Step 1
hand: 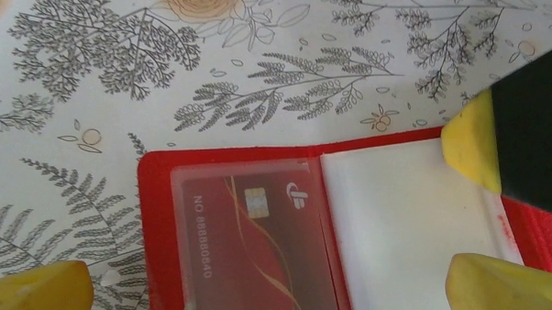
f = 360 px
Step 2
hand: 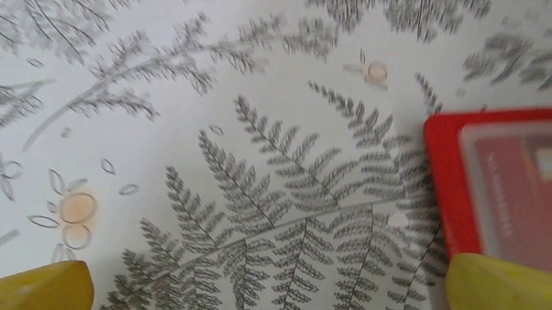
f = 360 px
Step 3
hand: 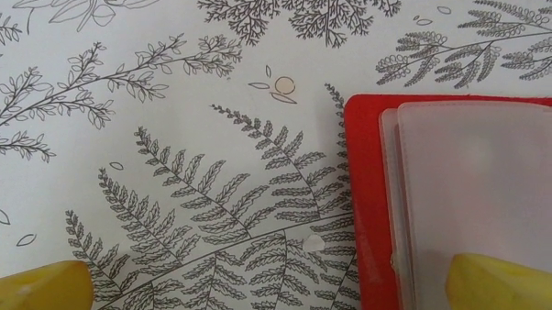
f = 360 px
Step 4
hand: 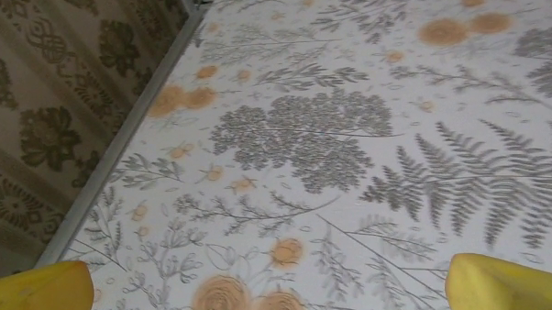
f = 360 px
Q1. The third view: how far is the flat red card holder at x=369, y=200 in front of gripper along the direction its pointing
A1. about 2.4 cm

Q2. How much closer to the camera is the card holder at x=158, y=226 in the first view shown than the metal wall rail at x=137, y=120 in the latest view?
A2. 25.9 cm

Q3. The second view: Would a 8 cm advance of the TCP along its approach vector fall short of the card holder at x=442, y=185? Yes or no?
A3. no

